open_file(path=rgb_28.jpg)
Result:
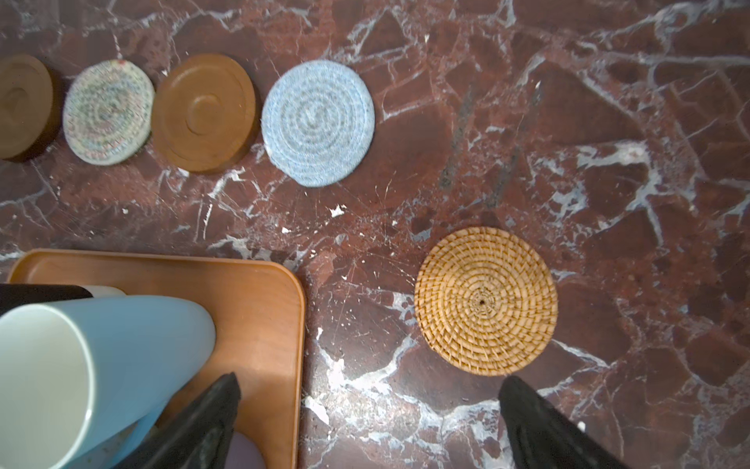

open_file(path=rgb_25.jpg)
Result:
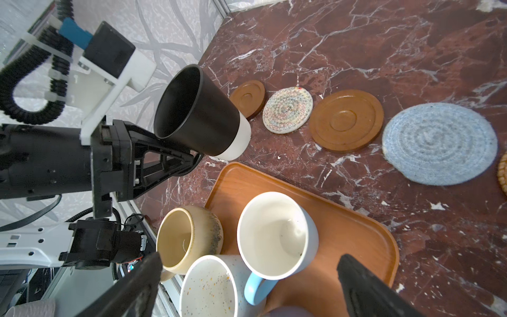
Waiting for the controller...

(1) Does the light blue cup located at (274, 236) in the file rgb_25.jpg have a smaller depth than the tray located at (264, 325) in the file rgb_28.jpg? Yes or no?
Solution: no
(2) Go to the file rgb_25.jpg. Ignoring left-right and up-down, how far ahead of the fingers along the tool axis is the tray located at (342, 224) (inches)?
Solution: 4.8 inches
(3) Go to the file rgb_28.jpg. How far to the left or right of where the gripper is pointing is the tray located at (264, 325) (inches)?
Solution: 3.4 inches to the left
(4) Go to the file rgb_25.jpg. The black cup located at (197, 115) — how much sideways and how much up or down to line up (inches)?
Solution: 1.9 inches to the left / 1.7 inches up
